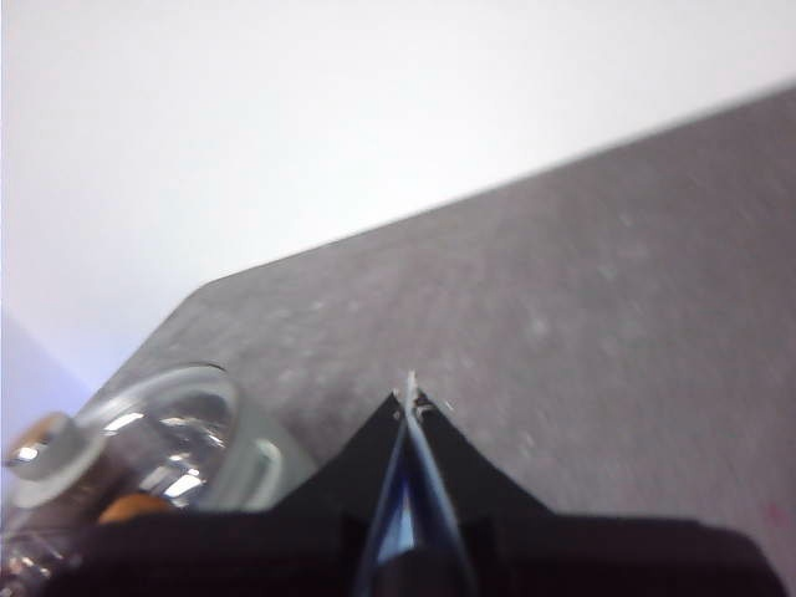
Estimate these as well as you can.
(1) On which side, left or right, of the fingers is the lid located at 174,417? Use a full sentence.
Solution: The lateral correction needed for the lid located at 174,417 is to the left.
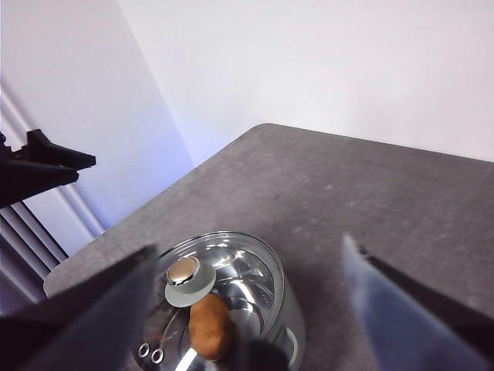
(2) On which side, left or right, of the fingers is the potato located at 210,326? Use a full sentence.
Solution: The lateral correction needed for the potato located at 210,326 is to the left.
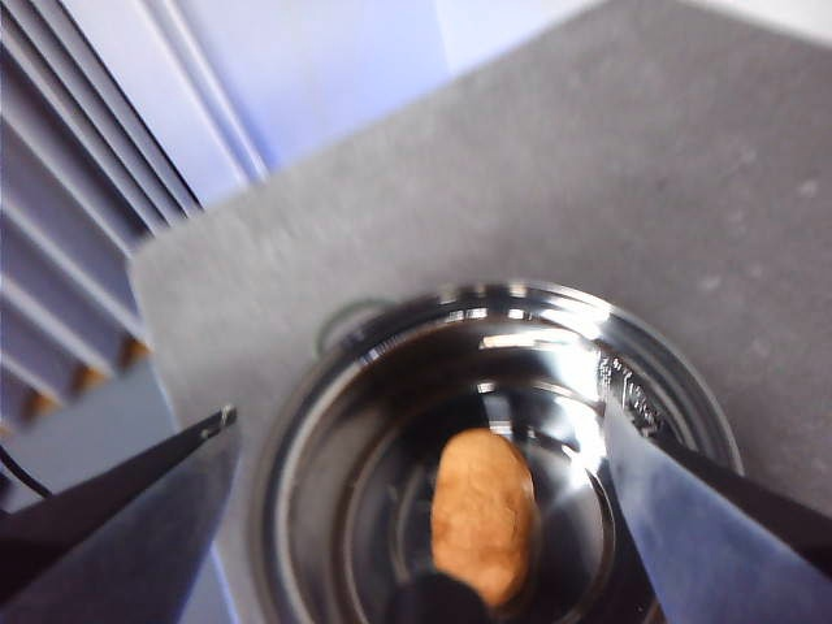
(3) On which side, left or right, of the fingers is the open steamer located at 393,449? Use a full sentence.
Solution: The lateral correction needed for the open steamer located at 393,449 is to the left.
